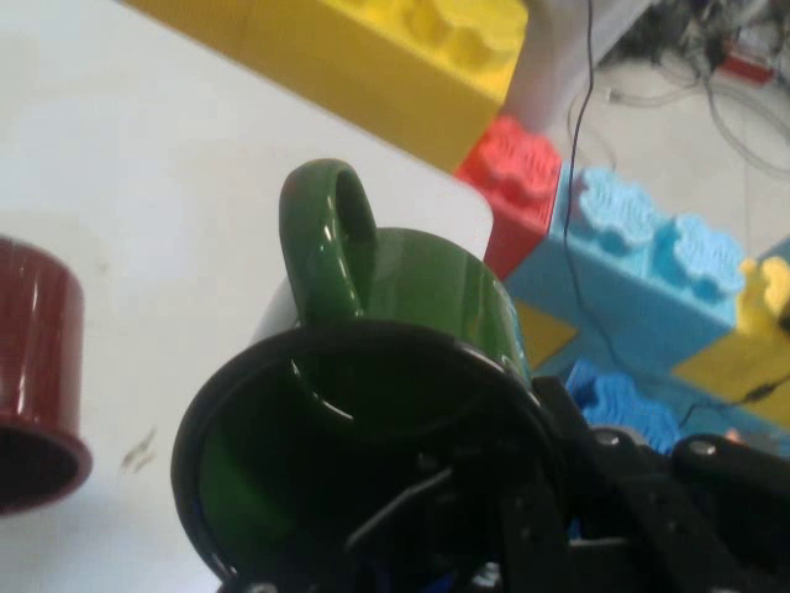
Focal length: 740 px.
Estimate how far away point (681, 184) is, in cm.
210.3
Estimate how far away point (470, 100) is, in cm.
86.2
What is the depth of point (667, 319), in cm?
108.0
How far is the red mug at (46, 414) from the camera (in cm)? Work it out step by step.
Physical size ≈ 10.1 cm
Opposite edges: (46, 253), (46, 504)
Size in pixels = 504 − 253 = 251 px
Depth = focal length × physical size ÷ size in pixels = 740 × 10.1 ÷ 251 = 29.8 cm
